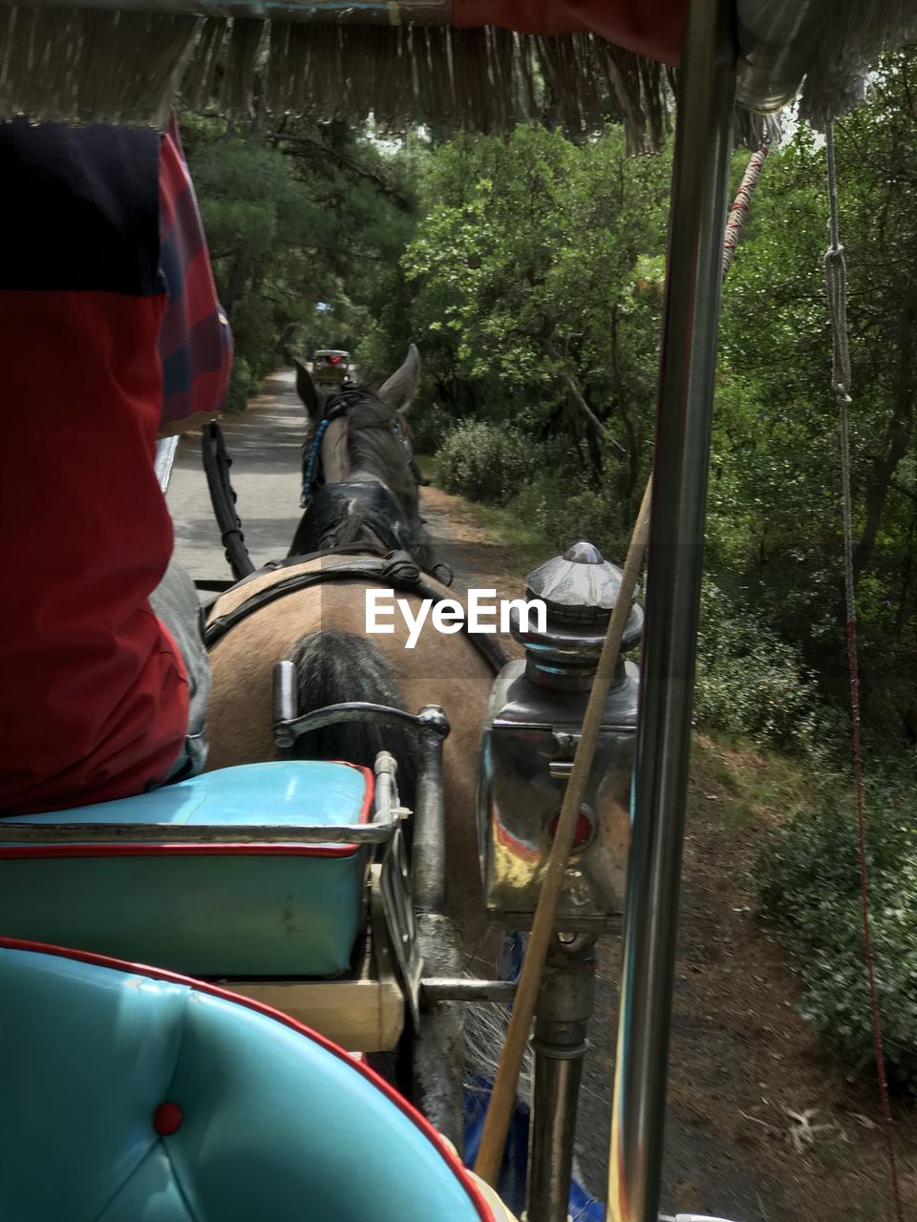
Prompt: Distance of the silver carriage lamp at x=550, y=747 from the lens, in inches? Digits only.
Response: 86.4

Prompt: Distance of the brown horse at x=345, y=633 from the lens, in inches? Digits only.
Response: 123.0

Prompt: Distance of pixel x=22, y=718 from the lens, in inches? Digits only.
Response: 84.1

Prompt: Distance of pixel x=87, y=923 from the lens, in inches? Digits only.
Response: 80.4

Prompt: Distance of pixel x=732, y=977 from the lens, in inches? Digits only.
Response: 182.9

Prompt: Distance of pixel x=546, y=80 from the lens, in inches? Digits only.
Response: 75.3

